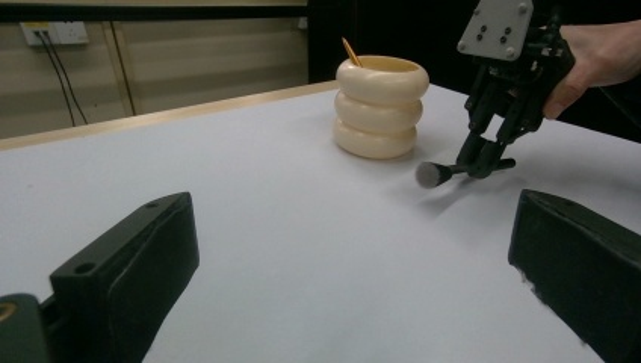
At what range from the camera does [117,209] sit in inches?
10.72

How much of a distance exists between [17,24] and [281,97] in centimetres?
109.8

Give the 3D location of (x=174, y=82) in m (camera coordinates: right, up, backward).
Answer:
(-0.664, 0.453, -1.498)

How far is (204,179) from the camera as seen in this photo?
0.32 meters

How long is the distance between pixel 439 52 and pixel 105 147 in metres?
1.05

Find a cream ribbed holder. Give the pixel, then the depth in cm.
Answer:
(378, 106), 34.2 cm

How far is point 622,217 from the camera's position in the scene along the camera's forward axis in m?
0.31

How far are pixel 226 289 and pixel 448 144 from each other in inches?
13.11

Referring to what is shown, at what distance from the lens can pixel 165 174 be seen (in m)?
0.32

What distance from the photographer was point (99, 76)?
1.29 m

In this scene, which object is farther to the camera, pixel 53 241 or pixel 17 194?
pixel 17 194

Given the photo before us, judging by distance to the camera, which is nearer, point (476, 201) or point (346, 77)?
point (476, 201)

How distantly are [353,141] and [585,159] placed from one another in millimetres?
302

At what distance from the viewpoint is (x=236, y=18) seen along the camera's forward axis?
119.9 centimetres

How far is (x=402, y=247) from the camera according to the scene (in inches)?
10.04

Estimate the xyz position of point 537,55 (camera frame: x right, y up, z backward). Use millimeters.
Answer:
(167, 96, -248)

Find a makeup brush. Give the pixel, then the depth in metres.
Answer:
(445,170), 0.288 metres

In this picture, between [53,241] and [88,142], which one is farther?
[88,142]

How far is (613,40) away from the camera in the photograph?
270mm
